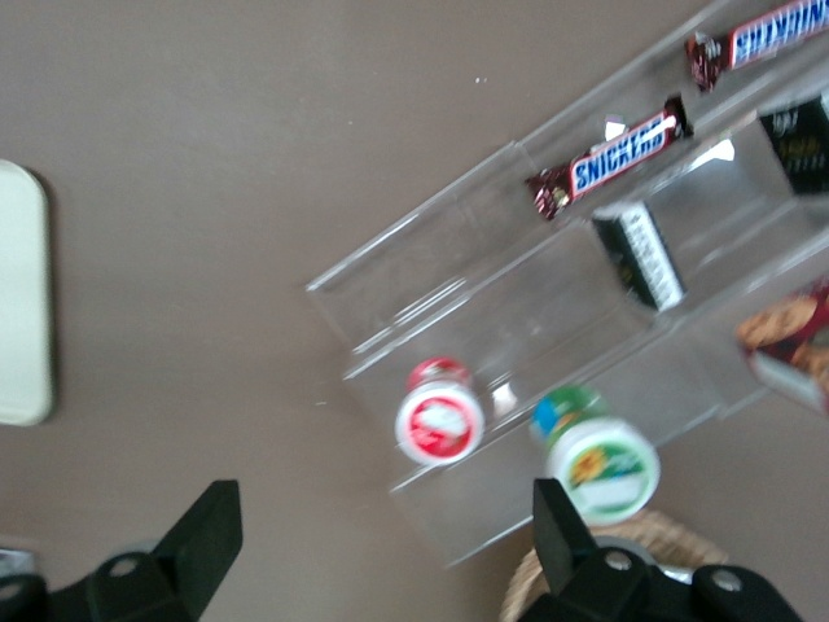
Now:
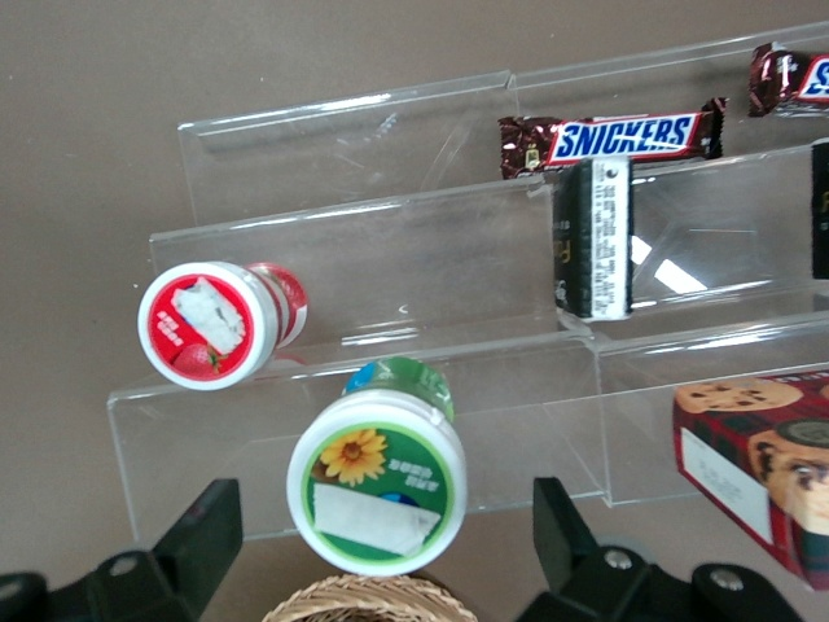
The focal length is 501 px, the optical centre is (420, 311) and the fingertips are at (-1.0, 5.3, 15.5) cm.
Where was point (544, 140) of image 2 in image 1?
[564, 181]
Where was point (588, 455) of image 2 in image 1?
[698, 389]
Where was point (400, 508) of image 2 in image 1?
[624, 477]
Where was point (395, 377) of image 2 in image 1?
[569, 407]
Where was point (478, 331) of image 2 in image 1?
[588, 340]
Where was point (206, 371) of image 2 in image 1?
[455, 449]
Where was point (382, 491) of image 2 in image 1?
[612, 474]
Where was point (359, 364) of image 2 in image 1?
[534, 403]
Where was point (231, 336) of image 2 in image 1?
[460, 424]
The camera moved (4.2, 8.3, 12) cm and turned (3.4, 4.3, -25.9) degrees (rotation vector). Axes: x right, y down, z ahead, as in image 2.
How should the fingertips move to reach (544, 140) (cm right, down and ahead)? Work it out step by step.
Match in image 1: (564, 181)
Lens distortion: small
Without the rotation = (564, 181) rotated by (-3.4, -4.3, 25.9) degrees = (558, 279)
Disparity in y = 279 - 140 = 139 px
Pixels from centre = 279 - 311 = -32 px
Depth = (focal length * move down - pixels from centre * move ahead) / disparity = (501 * 8.3 - (-32) * 12) / 139 = (4158.3 - (-384)) / 139 = 4542.3 / 139 = 32.7 cm
Right of the camera = (x - centre x) * depth / focal length = (544 - 420) * 32.7 / 501 = 8.1 cm
Down from the camera = (y - centre y) * depth / focal length = (140 - 311) * 32.7 / 501 = -11.2 cm
From the fingertips = (right, down, depth) - fingertips = (8.1, -11.2, 32.7) - (-1.0, 5.3, 15.5) = (9.1, -16.5, 17.2) cm
Between the fingers? no
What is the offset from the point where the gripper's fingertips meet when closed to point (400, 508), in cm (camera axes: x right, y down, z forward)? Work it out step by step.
Match in image 1: (624, 477)
Lens distortion: small
Without the rotation = (624, 477) rotated by (-3.4, -4.3, 25.9) degrees = (488, 571)
Disparity in x = 488 - 400 = 88 px
Pixels from centre = 488 - 420 = 68 px
Depth = (focal length * move right - pixels from centre * move ahead) / disparity = (501 * 4.2 - 68 * 12) / 88 = (2104.2 - 816) / 88 = 1288.2 / 88 = 14.6 cm
Right of the camera = (x - centre x) * depth / focal length = (400 - 420) * 14.6 / 501 = -0.6 cm
Down from the camera = (y - centre y) * depth / focal length = (508 - 311) * 14.6 / 501 = 5.7 cm
From the fingertips = (right, down, depth) - fingertips = (-0.6, 5.7, 14.6) - (-1.0, 5.3, 15.5) = (0.4, 0.4, -0.9) cm
Between the fingers? yes
